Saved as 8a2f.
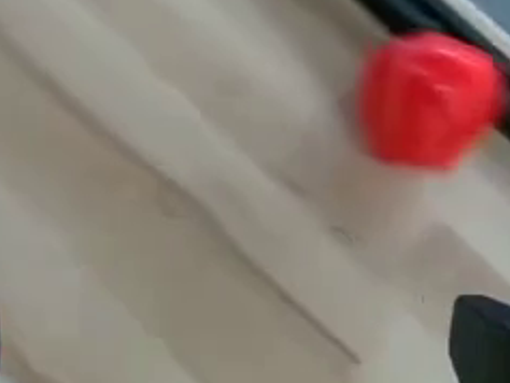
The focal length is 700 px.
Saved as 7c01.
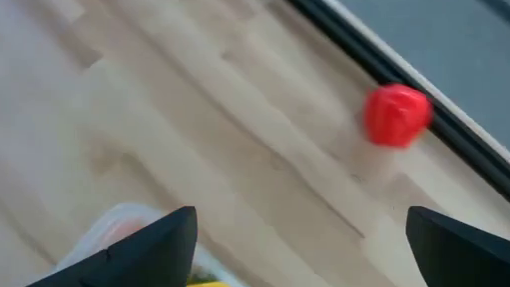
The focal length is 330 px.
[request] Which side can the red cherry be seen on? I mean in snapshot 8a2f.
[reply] Right.
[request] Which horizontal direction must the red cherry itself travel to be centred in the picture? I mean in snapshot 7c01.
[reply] Left.
